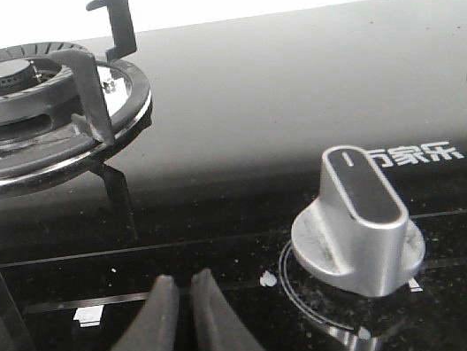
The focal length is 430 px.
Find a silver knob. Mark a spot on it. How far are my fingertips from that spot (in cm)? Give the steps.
Where the fingertips would meet: at (182, 307), depth ≈ 11.6 cm
Silver knob: at (360, 223), depth ≈ 12.6 cm
Ahead = object depth - fingertip depth = 12.6 - 11.6 = 1.0 cm
Right of the fingertips ≈ 5.1 cm
Down from the fingertips ≈ -2.2 cm
Straight-line distance = √(ahead² + right² + down²) = √(1.0² + 5.1² + (-2.2)²) = 5.6 cm
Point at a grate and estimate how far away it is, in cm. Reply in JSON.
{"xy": [92, 97], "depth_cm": 23.7}
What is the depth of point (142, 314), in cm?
9.1
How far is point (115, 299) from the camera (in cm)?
17.1
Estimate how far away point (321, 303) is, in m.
0.152
